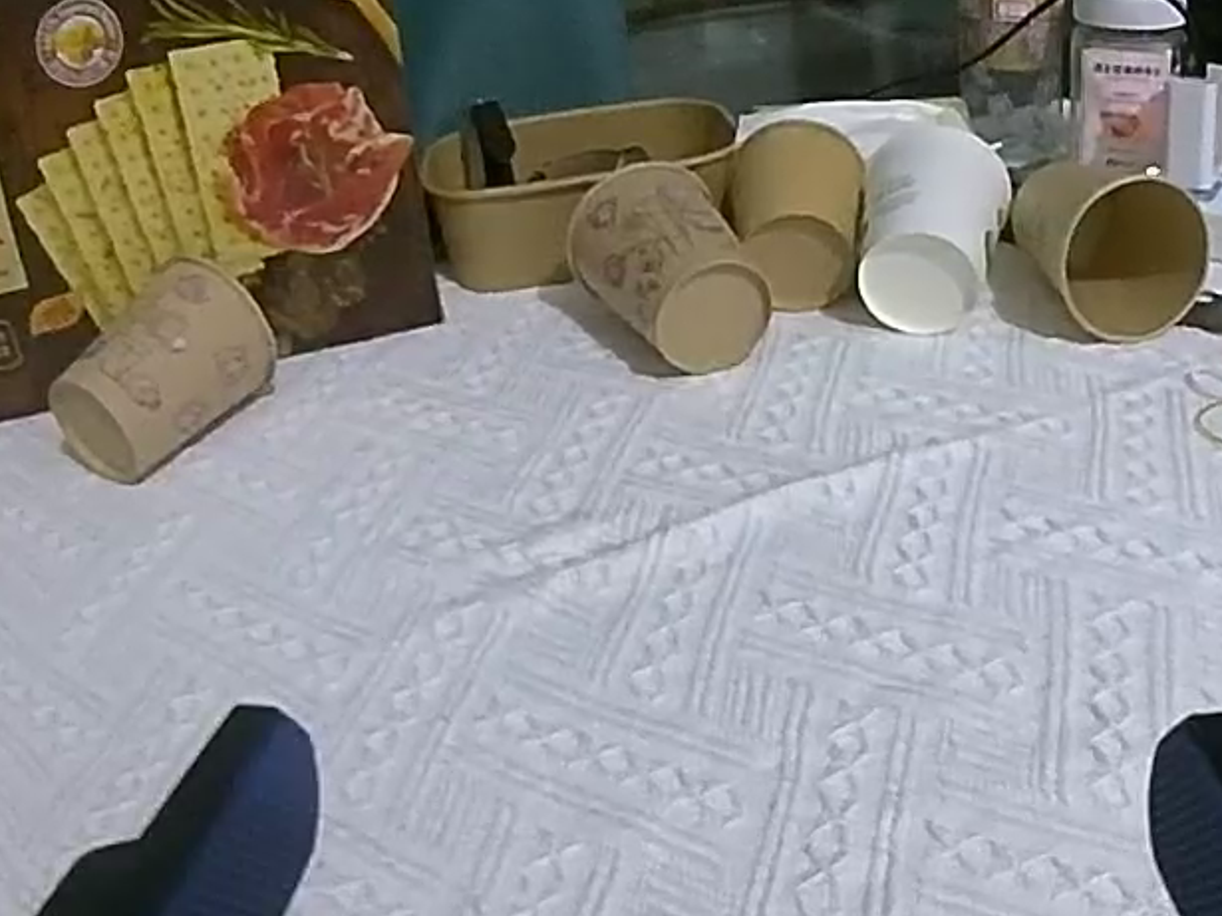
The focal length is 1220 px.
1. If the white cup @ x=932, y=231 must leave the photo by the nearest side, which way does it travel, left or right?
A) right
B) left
A
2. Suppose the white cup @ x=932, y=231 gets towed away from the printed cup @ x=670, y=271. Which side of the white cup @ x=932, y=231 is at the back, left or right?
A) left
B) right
A
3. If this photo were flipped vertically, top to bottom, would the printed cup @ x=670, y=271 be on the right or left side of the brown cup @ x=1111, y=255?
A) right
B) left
B
